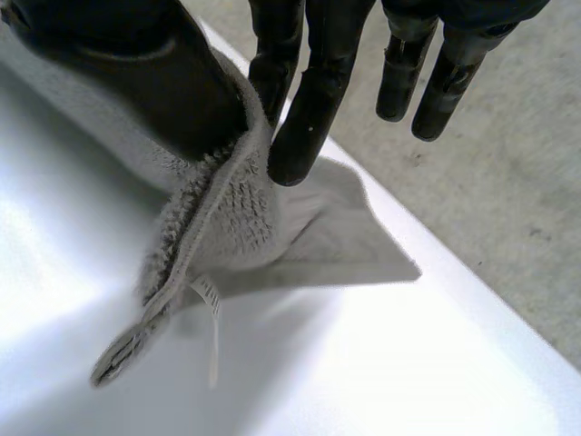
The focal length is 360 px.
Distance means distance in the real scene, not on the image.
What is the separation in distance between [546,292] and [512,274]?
1.95 inches

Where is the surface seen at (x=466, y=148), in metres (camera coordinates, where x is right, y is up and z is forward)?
(0.276, 0.103, 0.549)

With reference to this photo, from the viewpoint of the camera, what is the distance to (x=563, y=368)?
1.598 ft

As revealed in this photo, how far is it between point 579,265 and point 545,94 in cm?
24.3

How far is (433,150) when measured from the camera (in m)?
0.57

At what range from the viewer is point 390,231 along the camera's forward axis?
501 mm

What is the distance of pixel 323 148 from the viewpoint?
1.954 ft

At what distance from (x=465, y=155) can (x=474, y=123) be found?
0.164ft

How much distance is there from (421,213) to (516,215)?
0.447ft

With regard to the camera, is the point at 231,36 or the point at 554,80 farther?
the point at 231,36

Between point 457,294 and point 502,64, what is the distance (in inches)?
13.14

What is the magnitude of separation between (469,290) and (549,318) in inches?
5.61

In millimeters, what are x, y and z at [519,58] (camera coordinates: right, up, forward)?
(326, 220, 497)

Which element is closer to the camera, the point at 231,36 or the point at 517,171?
the point at 517,171

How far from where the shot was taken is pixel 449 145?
1.838 feet

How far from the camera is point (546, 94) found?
48.7 centimetres

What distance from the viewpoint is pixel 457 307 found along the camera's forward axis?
1.444 feet

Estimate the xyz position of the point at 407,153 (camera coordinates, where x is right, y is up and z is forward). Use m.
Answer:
(0.200, 0.102, 0.596)

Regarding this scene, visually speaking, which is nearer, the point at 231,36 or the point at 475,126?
the point at 475,126

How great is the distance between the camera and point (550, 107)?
0.49 meters

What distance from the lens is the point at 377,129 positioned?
617 mm
